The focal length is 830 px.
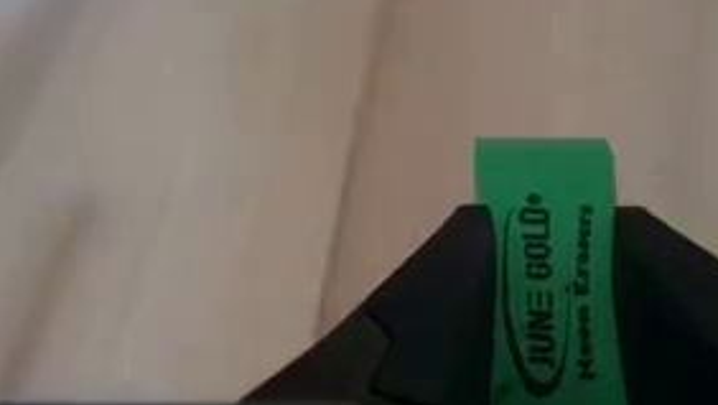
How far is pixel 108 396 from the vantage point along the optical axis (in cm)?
18.2

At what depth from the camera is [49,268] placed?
21.3 cm

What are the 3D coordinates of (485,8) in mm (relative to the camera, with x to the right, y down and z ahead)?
(30, -45, 189)

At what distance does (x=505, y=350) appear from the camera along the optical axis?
4.02 inches

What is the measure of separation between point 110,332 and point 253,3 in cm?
9.5

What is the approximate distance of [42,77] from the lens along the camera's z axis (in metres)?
0.262

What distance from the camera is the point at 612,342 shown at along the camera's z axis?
0.101 m

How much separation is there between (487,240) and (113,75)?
178 millimetres

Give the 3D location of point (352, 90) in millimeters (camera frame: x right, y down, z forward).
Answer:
(-1, -26, 195)

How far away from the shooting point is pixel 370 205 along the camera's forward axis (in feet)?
0.573

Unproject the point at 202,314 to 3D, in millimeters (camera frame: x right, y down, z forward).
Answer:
(-32, 23, 182)

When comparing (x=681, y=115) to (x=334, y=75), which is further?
(x=334, y=75)

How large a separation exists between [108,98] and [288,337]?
4.22 inches

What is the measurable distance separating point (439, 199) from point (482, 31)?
4.4 cm

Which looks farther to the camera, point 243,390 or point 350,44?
point 350,44

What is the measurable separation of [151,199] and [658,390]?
0.494ft

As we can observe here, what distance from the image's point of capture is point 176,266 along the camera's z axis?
19.3 centimetres

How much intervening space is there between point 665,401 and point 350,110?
12.3cm

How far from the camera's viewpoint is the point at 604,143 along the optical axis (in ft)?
0.384

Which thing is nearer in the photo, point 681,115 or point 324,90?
point 681,115

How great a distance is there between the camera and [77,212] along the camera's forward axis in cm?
21.9

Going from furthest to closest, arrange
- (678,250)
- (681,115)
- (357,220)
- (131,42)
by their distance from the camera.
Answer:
(131,42)
(357,220)
(681,115)
(678,250)

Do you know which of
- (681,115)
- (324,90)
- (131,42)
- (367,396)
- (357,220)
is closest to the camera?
(367,396)
